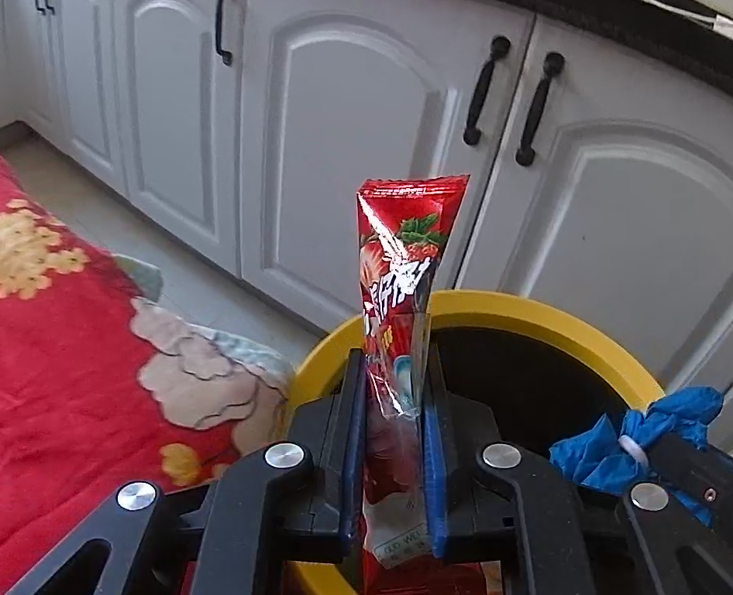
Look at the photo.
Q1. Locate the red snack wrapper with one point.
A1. (401,302)

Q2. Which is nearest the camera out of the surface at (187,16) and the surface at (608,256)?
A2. The surface at (608,256)

